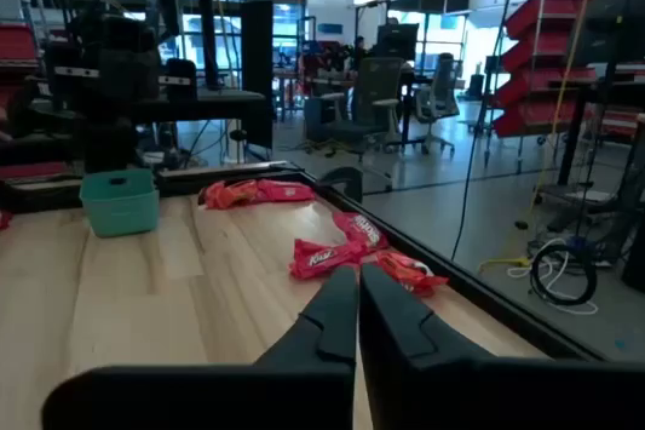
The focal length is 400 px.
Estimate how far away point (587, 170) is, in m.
3.216
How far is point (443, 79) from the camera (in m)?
3.985
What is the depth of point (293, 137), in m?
4.157
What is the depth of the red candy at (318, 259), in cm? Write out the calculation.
Actual size ~ 7.3 cm
Edges: (295, 258), (355, 262)
Apparent size = sqrt((355 - 295)**2 + (262 - 258)**2) = 60 px
Distance from the camera = focal length * actual size / apparent size = 400 * 7.3 / 60 = 48.7 cm
